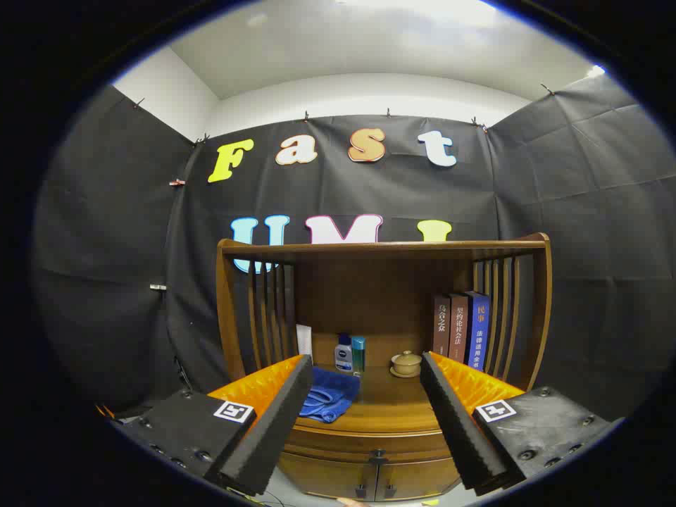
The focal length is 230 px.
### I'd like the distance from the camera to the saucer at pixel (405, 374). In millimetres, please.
About 505 mm.

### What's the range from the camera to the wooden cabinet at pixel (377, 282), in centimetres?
About 65.2 cm.

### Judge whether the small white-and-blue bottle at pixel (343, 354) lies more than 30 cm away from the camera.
Yep.

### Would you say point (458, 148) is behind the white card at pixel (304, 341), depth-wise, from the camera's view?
Yep.

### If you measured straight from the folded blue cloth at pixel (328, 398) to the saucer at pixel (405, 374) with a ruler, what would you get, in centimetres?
About 24.7 cm.

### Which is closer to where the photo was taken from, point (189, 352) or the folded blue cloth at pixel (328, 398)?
The folded blue cloth at pixel (328, 398).

